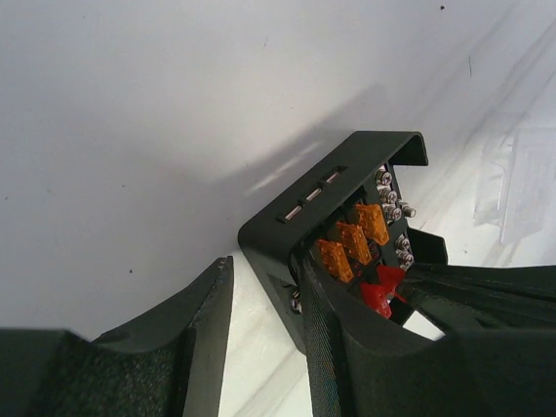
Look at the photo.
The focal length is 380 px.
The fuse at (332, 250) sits 3.2cm from the gripper's fingertips.
